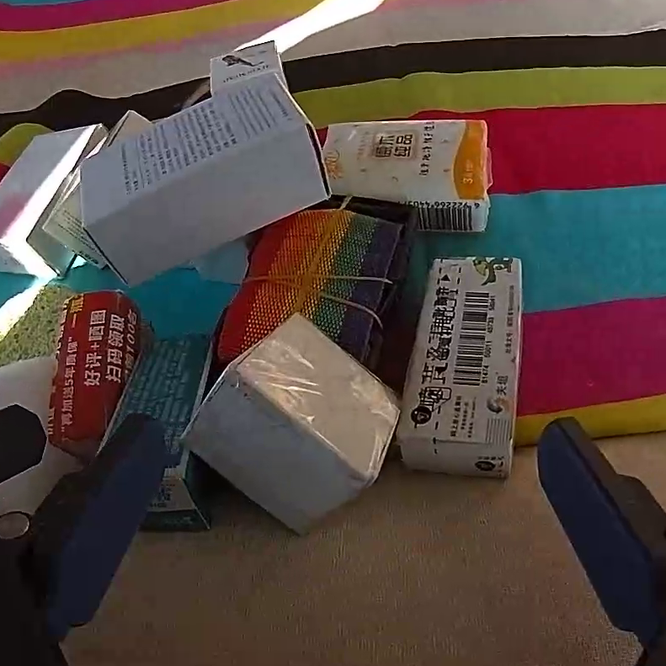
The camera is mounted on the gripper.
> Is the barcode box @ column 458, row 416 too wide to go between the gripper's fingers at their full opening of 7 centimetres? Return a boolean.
false
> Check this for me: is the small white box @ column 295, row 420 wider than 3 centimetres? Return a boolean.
true
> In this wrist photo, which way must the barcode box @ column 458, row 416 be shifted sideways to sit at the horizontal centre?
left
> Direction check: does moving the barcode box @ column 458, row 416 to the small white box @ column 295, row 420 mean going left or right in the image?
left
